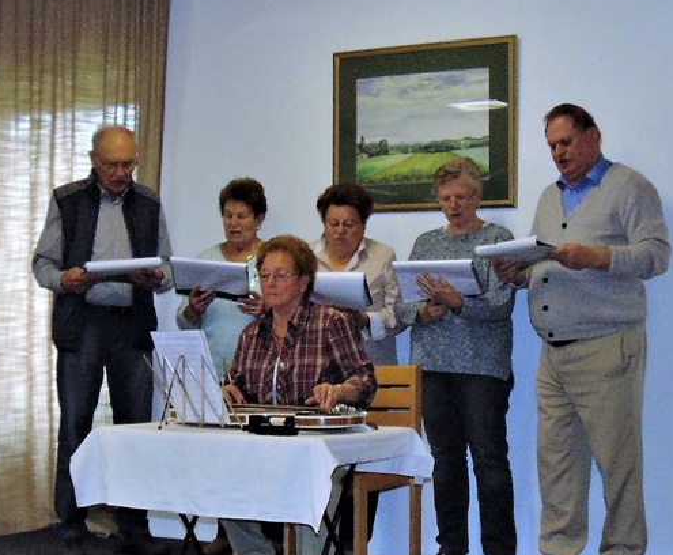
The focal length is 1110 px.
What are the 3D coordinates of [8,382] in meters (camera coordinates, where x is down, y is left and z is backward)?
(0.53, 1.65, -5.57)

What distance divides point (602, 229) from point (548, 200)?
0.94 feet

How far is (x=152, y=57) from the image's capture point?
17.4ft

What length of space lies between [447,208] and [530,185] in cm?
50

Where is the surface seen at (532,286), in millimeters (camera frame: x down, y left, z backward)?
(32, -711, -4043)

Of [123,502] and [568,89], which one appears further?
[568,89]

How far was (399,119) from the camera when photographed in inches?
189

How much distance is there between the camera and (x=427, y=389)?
14.1ft

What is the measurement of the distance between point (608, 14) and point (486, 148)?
71 centimetres

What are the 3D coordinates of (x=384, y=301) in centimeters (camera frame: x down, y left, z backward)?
(9, -19, -433)

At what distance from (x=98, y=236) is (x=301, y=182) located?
984 mm

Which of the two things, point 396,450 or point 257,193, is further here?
point 257,193

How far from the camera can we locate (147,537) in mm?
4587

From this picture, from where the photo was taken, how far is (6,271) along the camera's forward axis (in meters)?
5.63

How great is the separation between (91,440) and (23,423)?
2645 millimetres

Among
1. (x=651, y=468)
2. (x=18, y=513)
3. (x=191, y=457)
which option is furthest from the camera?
(x=18, y=513)

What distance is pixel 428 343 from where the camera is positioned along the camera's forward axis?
427 centimetres

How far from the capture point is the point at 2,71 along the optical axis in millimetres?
5689

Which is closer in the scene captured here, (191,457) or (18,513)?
(191,457)

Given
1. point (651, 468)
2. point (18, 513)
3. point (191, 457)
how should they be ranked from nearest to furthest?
1. point (191, 457)
2. point (651, 468)
3. point (18, 513)

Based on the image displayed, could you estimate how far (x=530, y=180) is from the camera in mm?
4577

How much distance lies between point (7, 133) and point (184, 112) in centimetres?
102

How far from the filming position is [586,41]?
4.50 metres
